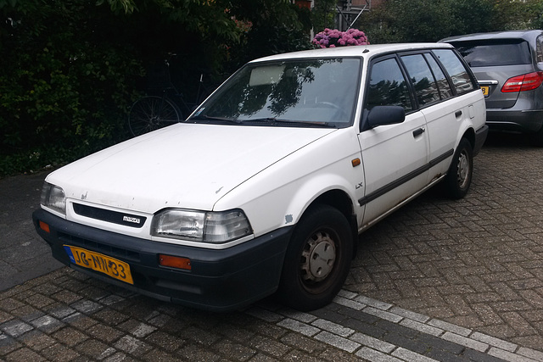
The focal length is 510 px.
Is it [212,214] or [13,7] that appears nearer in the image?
[212,214]

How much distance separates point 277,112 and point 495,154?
4.95 m

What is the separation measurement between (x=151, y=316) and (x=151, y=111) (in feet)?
14.7

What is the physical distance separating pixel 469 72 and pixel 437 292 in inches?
124

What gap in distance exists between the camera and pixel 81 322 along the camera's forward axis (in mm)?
3271

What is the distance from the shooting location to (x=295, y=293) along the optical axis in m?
3.12

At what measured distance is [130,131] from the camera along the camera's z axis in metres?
7.19

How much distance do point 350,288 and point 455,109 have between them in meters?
2.37

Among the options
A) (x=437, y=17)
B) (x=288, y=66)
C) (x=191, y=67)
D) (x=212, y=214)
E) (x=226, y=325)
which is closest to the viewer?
(x=212, y=214)

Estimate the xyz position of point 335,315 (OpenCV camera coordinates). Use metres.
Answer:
(0.41, 0.86, 3.27)

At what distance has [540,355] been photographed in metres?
2.81

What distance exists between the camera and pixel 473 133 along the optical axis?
5523 millimetres

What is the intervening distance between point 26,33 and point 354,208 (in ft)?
16.1

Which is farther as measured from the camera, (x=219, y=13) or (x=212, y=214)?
(x=219, y=13)

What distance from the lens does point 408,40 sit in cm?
1560

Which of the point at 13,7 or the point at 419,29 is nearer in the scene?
the point at 13,7

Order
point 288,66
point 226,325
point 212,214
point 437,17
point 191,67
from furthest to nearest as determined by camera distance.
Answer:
point 437,17
point 191,67
point 288,66
point 226,325
point 212,214

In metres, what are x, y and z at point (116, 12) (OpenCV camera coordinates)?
(-1.63, -1.78, 5.39)

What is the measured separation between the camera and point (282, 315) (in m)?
3.27

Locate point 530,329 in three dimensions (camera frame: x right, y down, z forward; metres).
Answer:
(1.56, 0.89, 3.07)

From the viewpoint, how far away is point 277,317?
3.25 m

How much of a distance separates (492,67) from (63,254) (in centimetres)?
652

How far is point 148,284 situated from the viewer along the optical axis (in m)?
2.90
